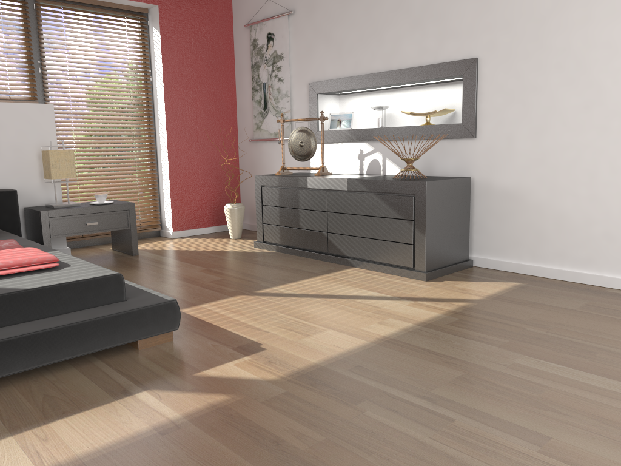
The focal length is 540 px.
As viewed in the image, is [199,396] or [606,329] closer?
[199,396]

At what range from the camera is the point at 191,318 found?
2653mm

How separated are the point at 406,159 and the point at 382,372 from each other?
187 cm

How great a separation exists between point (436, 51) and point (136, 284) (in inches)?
99.2

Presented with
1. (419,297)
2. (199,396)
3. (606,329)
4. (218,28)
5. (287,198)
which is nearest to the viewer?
(199,396)

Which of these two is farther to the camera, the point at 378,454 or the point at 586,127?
the point at 586,127

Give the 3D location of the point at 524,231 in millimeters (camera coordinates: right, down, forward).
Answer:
(1350, -10, 3386)

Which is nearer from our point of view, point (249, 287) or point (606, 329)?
point (606, 329)

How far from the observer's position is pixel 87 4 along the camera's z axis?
15.0 feet

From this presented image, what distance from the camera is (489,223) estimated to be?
3.56 m

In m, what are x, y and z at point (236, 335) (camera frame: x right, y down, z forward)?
(-0.33, 0.46, 2.41)

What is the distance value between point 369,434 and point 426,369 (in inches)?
20.2

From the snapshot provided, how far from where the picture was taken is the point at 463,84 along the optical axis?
3554 mm

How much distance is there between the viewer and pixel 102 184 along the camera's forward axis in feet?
15.7

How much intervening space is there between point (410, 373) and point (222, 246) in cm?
294

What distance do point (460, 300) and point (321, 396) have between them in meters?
1.33

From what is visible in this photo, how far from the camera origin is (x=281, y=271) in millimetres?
3632

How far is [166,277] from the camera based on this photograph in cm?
353

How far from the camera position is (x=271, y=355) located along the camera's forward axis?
2156mm

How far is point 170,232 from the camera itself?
5.10m

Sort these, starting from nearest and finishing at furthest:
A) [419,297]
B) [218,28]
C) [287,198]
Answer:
1. [419,297]
2. [287,198]
3. [218,28]

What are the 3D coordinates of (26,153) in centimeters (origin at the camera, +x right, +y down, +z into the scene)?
(-216, -61, 409)

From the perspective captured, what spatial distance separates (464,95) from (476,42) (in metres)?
0.33
